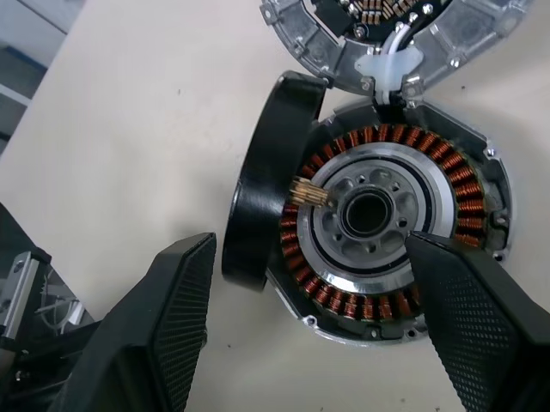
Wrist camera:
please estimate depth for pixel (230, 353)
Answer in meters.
0.166 m
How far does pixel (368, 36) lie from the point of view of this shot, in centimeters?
12.4 cm
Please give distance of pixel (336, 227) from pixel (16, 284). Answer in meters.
0.147 m
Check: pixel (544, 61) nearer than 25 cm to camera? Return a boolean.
True
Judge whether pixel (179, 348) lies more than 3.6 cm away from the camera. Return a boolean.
True
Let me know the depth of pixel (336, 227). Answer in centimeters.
13.2 cm
